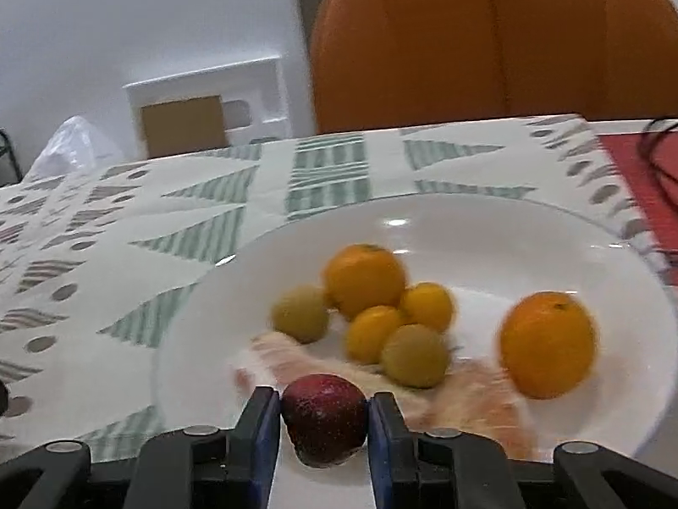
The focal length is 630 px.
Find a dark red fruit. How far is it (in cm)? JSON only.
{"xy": [323, 418], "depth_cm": 12.7}
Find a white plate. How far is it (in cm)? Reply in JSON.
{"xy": [632, 287], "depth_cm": 23.6}
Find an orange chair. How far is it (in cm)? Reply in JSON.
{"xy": [497, 33], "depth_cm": 73.0}
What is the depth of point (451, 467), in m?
0.091
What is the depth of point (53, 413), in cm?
27.6
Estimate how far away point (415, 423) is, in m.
0.222
